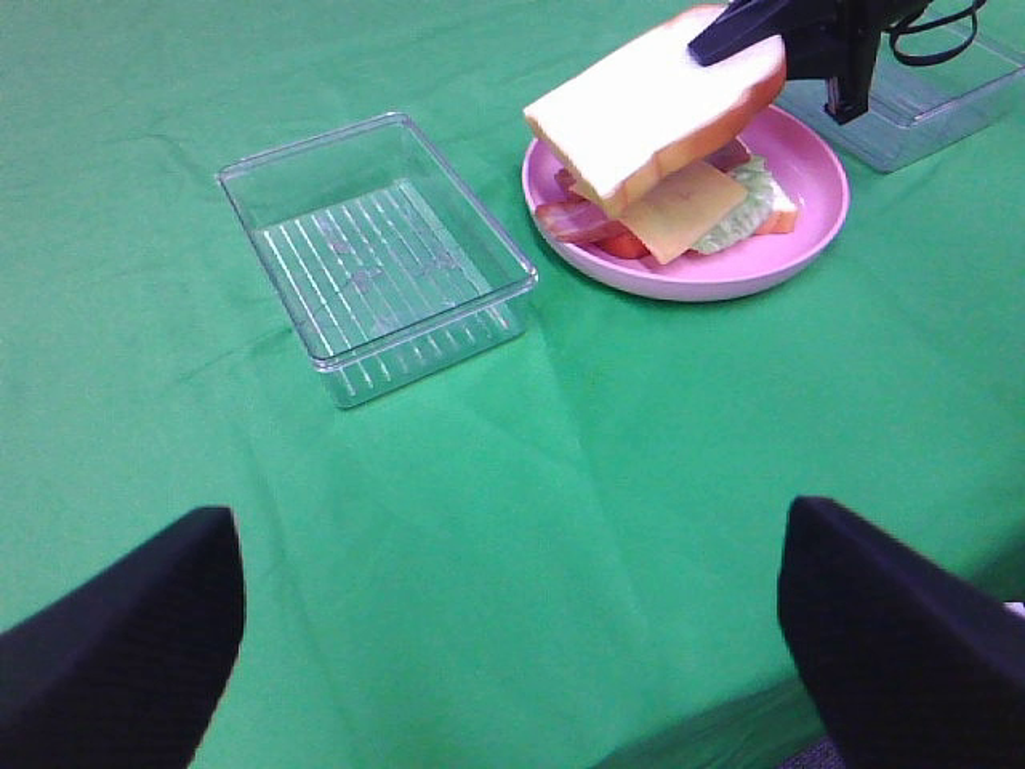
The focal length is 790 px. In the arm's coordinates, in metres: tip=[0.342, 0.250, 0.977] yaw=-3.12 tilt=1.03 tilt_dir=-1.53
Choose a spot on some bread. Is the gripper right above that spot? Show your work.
Bread: pixel (646, 111)
Spot straight below the gripper: below the picture
Error right in the picture ≈ 0.074 m
Error up in the picture ≈ 0.328 m
Picture right, in the arm's axes = (cos(yaw), sin(yaw)) = (cos(-3.12), sin(-3.12)) = (-1.000, -0.022)
Picture up, in the arm's axes = (-sin(yaw), cos(yaw)) = (0.022, -1.000)
Move = error right × picture right + error up × picture up = 0.074 × (-1.000, -0.022) + 0.328 × (0.022, -1.000) = (-0.067, -0.330) m
New position = tip + move = (0.342, 0.250) + (-0.067, -0.330) = (0.275, -0.080) m
Distance to move = √((-0.067)² + (-0.330)²) = 0.337 m
Lined up (within 0.02 m)? 0.337 ≥ 0.02, so no
